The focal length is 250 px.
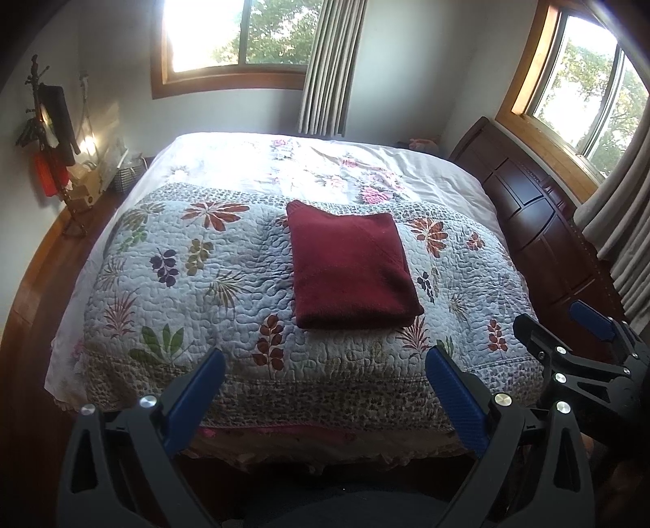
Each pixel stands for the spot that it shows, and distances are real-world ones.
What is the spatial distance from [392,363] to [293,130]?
2.115m

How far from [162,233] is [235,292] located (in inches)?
9.74

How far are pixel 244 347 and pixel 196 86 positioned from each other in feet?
7.387

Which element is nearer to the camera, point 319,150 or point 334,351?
point 334,351

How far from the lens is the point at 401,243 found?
528mm

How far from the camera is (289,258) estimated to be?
539mm

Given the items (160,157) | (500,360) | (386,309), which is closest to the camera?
(386,309)

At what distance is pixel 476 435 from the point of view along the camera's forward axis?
0.071 metres

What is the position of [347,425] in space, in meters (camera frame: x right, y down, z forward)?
(0.049, 0.329, 0.480)

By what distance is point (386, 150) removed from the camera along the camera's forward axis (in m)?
1.387

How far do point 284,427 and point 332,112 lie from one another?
6.732 ft

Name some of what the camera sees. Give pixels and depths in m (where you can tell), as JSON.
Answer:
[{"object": "coat stand", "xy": [49, 150]}, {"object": "dark wooden headboard", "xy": [540, 228]}, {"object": "dark red garment", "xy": [352, 266], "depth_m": 0.464}, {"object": "window", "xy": [585, 94]}]

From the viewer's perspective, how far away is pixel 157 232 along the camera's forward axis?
498 mm

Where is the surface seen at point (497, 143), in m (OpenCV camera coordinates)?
(1.147, -0.885, 1.184)

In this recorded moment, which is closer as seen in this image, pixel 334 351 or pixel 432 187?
pixel 334 351

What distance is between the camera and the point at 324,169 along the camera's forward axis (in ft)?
3.966

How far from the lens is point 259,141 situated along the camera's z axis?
4.279ft

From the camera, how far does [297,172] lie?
45.24 inches
